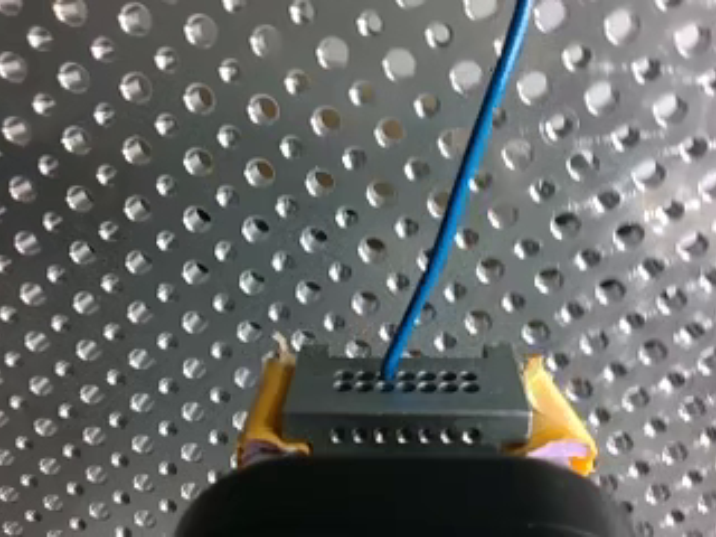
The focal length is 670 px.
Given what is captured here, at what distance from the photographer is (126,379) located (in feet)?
0.859

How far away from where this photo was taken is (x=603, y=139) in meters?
0.201

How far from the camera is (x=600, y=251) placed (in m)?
0.215

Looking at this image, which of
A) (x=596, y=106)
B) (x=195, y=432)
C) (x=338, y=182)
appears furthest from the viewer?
(x=195, y=432)

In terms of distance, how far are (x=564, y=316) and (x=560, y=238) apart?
0.030m

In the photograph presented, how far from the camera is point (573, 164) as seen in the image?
0.206 metres

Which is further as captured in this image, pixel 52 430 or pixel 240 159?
pixel 52 430

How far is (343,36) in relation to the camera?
20.1cm

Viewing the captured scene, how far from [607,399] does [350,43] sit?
150mm

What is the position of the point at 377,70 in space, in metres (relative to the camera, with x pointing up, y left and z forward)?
(0.059, -0.006, 0.203)

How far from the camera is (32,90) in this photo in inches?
8.71

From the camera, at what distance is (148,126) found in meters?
0.220

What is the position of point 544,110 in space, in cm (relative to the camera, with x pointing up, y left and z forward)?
(4.7, -5.6, 20.0)

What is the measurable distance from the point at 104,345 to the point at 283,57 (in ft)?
0.419

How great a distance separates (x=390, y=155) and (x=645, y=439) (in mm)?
140

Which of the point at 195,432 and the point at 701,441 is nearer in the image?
the point at 701,441

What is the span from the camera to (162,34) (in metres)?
0.208

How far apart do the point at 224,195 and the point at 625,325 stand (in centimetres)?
14.2

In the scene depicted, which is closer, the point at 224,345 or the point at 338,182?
the point at 338,182

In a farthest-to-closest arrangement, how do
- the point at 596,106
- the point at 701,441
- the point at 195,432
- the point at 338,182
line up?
the point at 195,432, the point at 701,441, the point at 338,182, the point at 596,106

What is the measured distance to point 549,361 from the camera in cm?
23.4

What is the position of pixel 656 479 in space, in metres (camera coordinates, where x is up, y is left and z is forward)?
(-0.080, -0.113, 0.247)

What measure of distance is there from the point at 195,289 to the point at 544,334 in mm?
124
